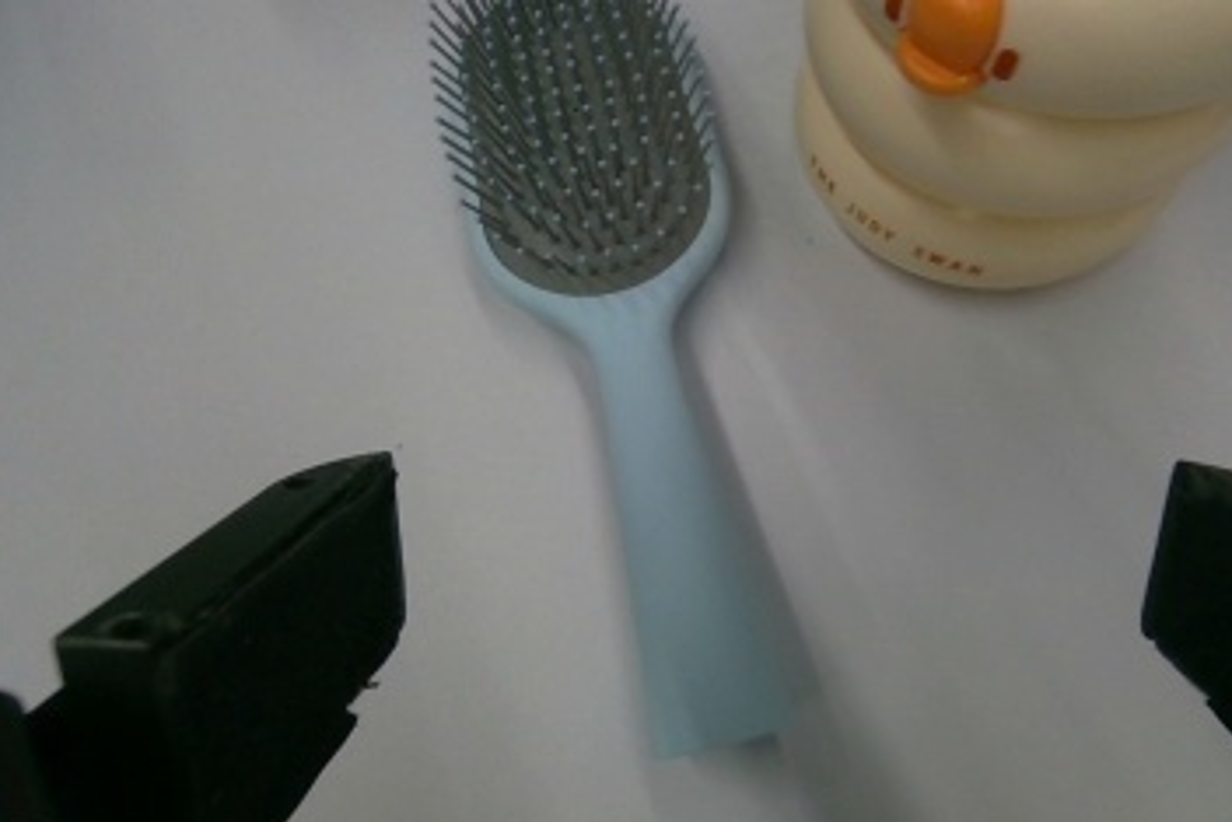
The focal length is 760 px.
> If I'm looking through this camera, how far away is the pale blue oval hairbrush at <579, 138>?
0.198 metres
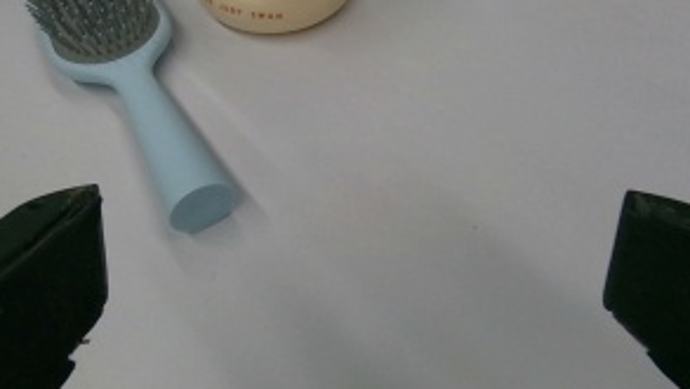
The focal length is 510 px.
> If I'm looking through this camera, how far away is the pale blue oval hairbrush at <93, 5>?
0.288 metres
